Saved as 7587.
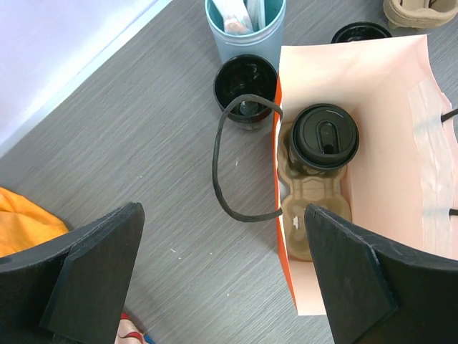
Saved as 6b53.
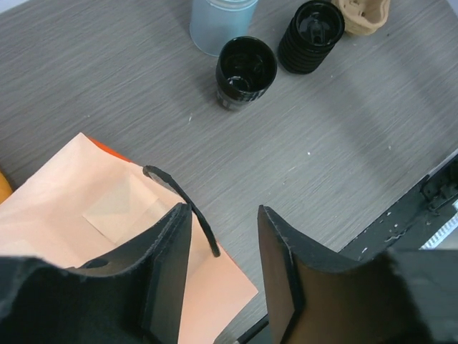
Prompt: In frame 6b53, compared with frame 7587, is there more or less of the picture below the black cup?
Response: more

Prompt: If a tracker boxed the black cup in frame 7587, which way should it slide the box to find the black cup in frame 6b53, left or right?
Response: left

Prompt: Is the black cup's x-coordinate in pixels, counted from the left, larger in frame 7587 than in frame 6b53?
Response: yes

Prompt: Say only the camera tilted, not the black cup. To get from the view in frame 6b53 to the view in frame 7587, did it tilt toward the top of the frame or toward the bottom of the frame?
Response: toward the top of the frame

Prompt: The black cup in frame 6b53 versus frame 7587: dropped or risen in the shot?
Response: risen

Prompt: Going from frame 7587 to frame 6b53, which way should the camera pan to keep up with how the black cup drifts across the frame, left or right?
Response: left

